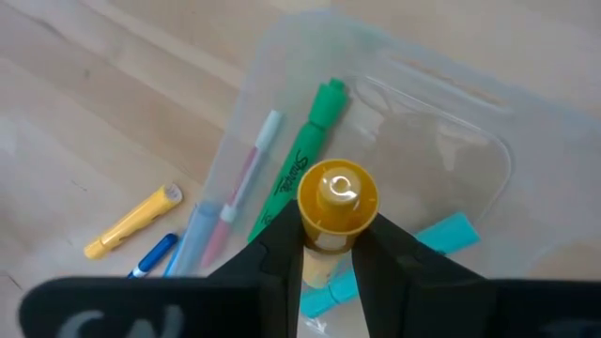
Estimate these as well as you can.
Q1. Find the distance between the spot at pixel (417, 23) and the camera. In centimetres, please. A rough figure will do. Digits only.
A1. 19

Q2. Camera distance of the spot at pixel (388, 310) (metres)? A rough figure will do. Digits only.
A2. 0.07

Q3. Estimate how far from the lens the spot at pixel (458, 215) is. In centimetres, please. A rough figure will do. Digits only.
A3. 17

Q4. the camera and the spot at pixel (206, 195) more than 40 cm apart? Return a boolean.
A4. False

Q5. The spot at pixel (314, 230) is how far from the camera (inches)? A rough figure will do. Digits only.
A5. 3

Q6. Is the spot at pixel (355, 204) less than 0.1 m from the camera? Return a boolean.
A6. True

